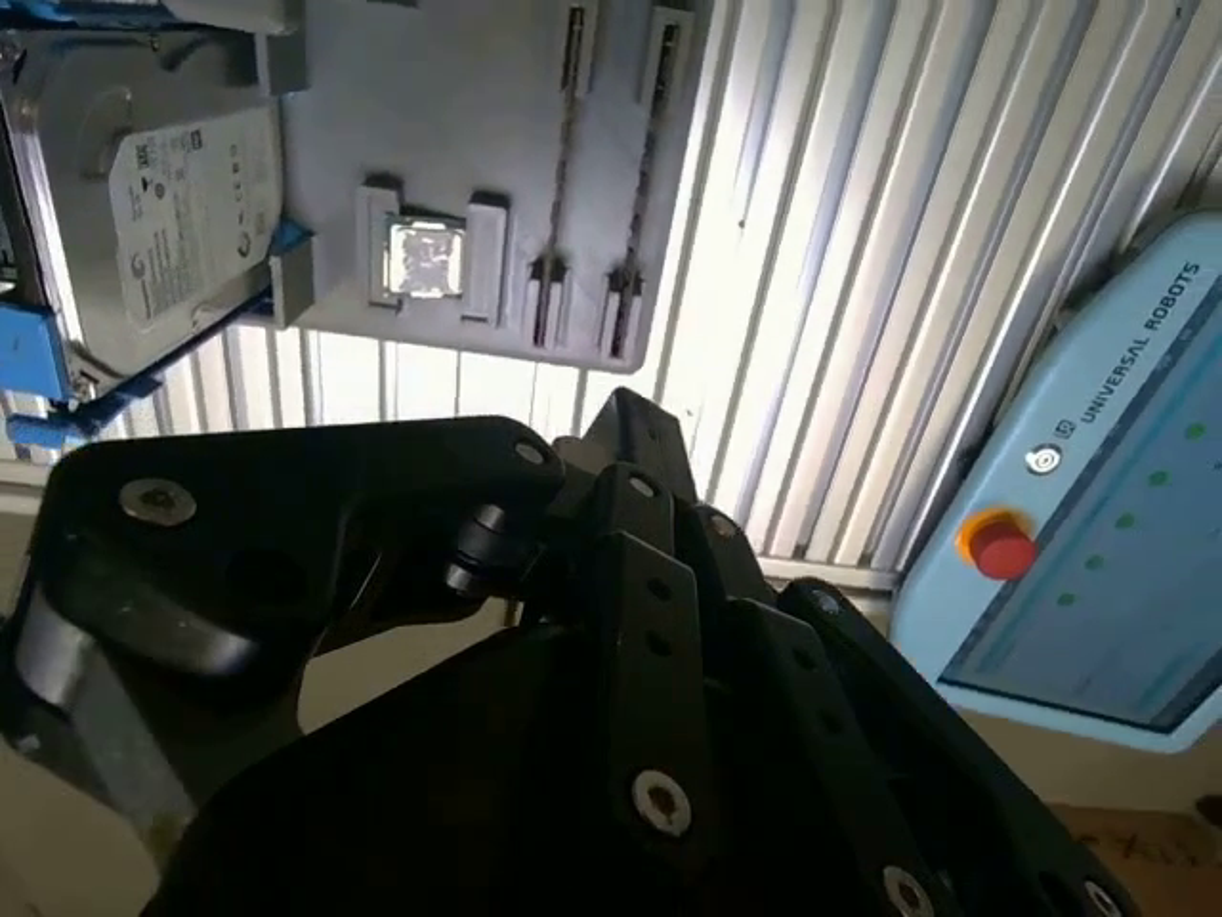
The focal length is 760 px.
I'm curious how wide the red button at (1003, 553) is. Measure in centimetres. Roughly 3.1 centimetres
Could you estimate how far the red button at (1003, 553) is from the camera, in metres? Roughly 0.371 metres
